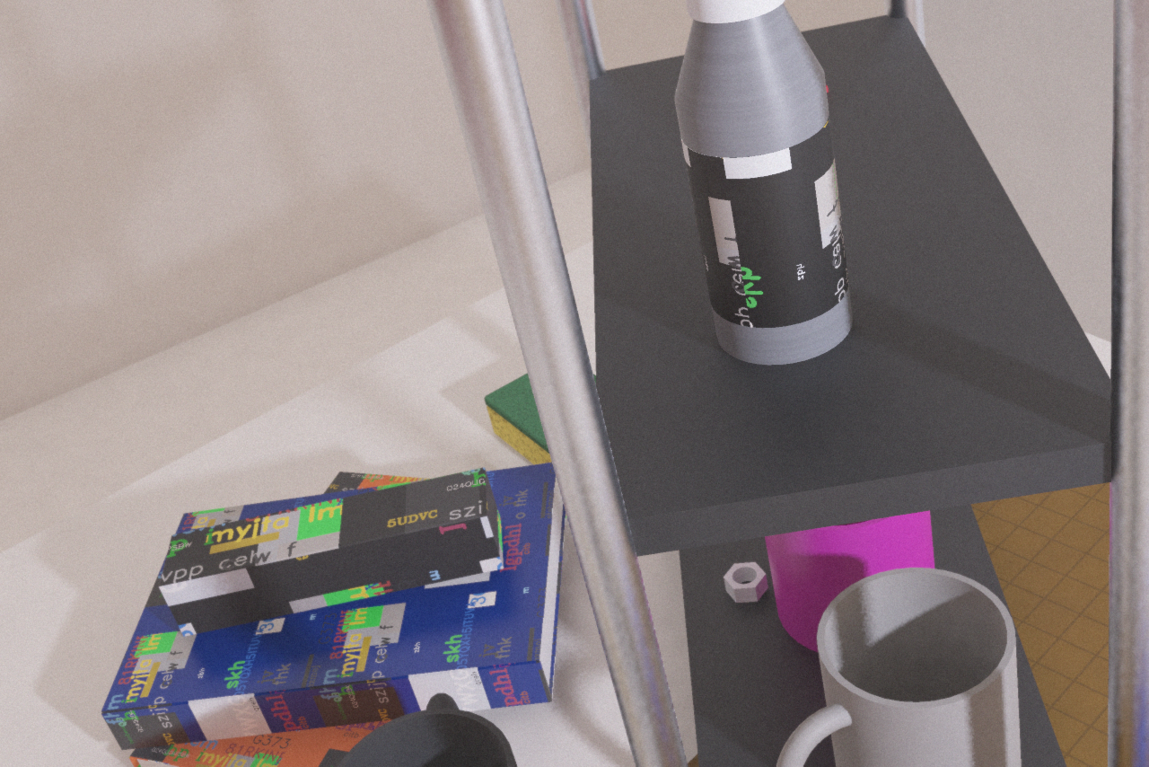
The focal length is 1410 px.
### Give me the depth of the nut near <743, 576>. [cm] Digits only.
74.6

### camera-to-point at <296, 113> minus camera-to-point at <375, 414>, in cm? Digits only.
182.4

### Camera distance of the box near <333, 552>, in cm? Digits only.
73.8

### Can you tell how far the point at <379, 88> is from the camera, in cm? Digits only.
286.7

